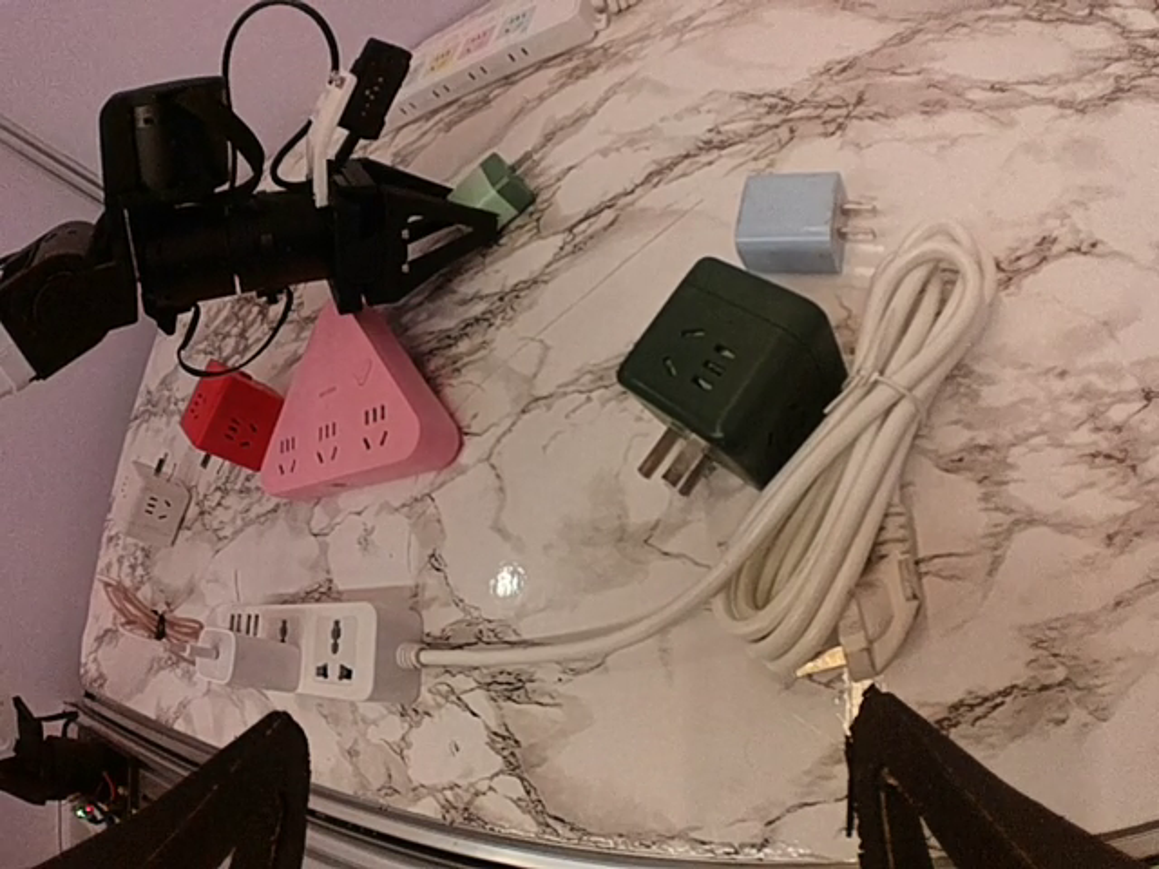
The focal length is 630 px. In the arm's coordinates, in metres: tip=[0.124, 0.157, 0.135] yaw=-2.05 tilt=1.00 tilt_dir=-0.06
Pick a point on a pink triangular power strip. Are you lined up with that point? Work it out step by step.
Pink triangular power strip: at (364, 420)
Spot straight below the gripper: (773, 709)
Gap right in the picture ≈ -0.190 m
Gap up in the picture ≈ 0.149 m
Picture right, in the arm's axes = (cos(yaw), sin(yaw)) = (cos(-2.05), sin(-2.05)) = (-0.461, -0.887)
Picture up, in the arm's axes = (-sin(yaw), cos(yaw)) = (0.887, -0.461)
Move = gap right · picture right + gap up · picture up = -0.190 · (-0.461, -0.887) + 0.149 · (0.887, -0.461) = (0.220, 0.100) m
Target = tip + move = (0.124, 0.157) + (0.220, 0.100) = (0.344, 0.257) m
Distance to move = √(0.220² + 0.100²) = 0.242 m
Lined up (within 0.02 m)? 0.242 ≥ 0.02, so no
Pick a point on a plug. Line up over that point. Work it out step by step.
Plug: at (794, 227)
Spot straight below the gripper: (773, 709)
Gap right in the picture ≈ 0.041 m
Gap up in the picture ≈ 0.178 m
Picture right, in the arm's axes = (cos(yaw), sin(yaw)) = (cos(-2.05), sin(-2.05)) = (-0.461, -0.887)
Picture up, in the arm's axes = (-sin(yaw), cos(yaw)) = (0.887, -0.461)
Move = gap right · picture right + gap up · picture up = 0.041 · (-0.461, -0.887) + 0.178 · (0.887, -0.461) = (0.139, -0.118) m
Target = tip + move = (0.124, 0.157) + (0.139, -0.118) = (0.263, 0.039) m
Distance to move = √(0.139² + (-0.118)²) = 0.182 m
Lined up already (within 0.02 m)? 0.182 ≥ 0.02, so no
